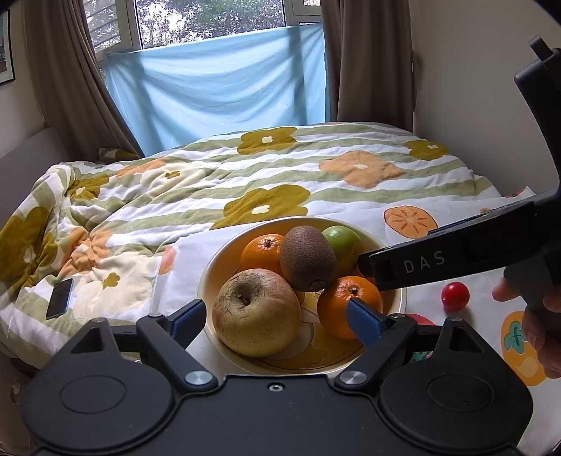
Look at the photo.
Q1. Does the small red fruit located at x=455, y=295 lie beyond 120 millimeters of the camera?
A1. yep

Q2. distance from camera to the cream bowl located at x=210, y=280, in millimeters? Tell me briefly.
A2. 257 millimeters from the camera.

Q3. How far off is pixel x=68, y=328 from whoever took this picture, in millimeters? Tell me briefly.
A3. About 447 millimeters from the camera.

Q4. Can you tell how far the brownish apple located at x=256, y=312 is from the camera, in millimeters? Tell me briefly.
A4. Maybe 182 millimeters.

